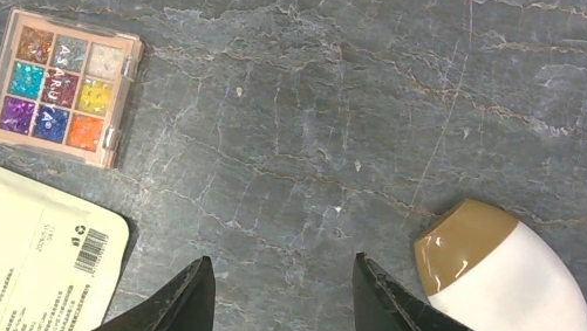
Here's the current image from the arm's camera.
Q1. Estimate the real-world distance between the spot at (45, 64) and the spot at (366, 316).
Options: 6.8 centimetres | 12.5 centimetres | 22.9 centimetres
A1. 22.9 centimetres

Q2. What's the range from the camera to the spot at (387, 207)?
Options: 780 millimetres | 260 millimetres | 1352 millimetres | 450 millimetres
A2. 260 millimetres

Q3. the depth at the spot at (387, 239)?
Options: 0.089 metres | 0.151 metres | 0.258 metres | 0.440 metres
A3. 0.258 metres

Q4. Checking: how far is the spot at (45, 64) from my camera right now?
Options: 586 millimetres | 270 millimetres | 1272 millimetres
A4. 270 millimetres

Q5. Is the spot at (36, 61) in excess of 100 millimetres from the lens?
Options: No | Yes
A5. Yes

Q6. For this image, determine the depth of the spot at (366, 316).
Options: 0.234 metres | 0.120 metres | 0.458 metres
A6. 0.120 metres

